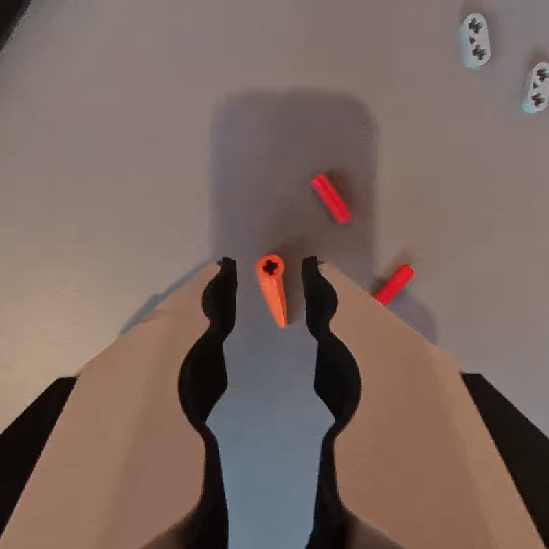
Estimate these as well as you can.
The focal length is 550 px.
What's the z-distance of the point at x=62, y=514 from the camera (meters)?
0.070
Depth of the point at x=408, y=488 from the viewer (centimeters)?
7.3
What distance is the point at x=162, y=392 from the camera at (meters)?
0.091
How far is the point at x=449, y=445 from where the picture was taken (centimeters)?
8.0
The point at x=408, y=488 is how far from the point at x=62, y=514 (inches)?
1.8
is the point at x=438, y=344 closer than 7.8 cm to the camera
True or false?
False
